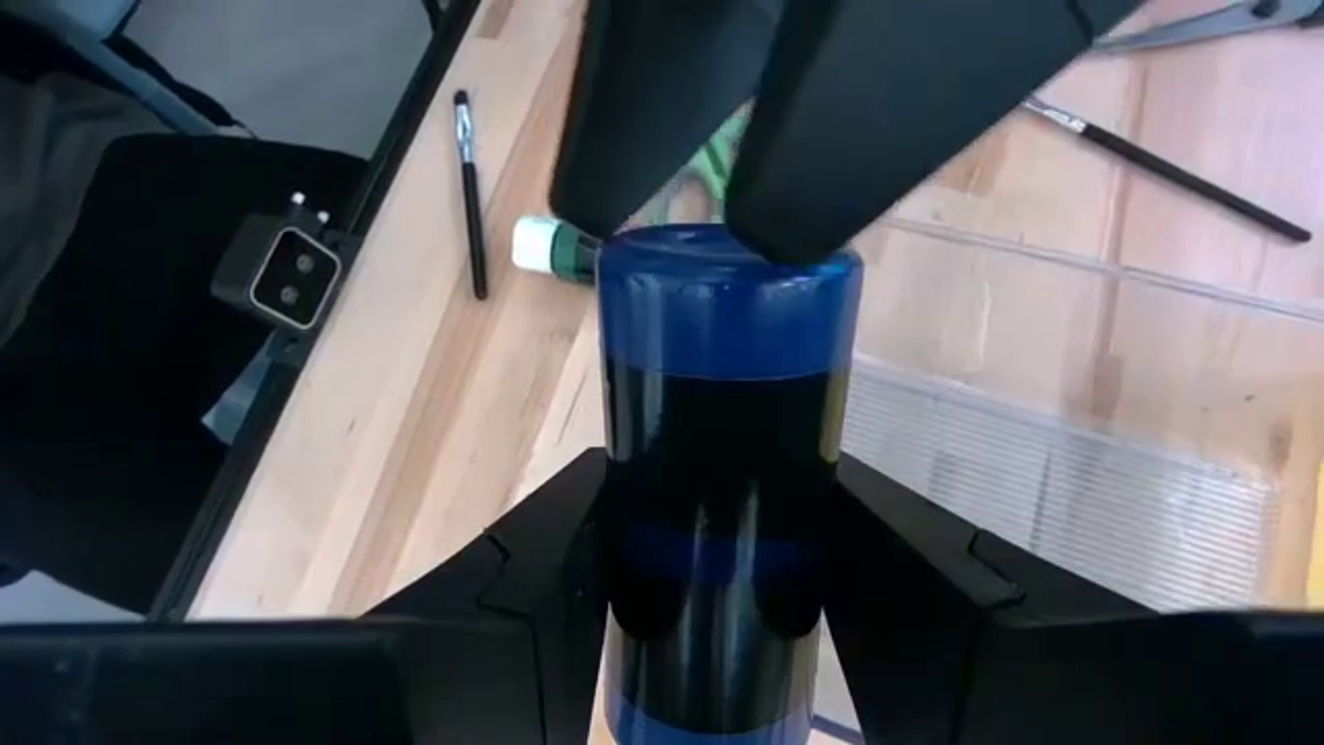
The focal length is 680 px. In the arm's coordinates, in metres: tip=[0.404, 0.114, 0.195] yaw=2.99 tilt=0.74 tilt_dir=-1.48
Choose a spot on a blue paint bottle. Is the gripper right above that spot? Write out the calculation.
Blue paint bottle: pixel (723, 416)
Going straight down, the gripper lands at: (724, 483)
Offset right in the picture ≈ 0.004 m
Offset up in the picture ≈ 0.001 m
Picture right, in the arm's axes = (cos(yaw), sin(yaw)) = (cos(2.99), sin(2.99)) = (-0.989, 0.151)
Picture up, in the arm's axes = (-sin(yaw), cos(yaw)) = (-0.151, -0.989)
Move = offset right * picture right + offset up * picture up = 0.004 * (-0.989, 0.151) + 0.001 * (-0.151, -0.989) = (-0.004, 0.000) m
Goal = tip + move = (0.404, 0.114) + (-0.004, 0.000) = (0.400, 0.114) m
Distance to move = sqrt((-0.004)^2 + 0.000^2) = 0.004 m
Lined up (within 0.02 m)? 0.004 < 0.02, so yes
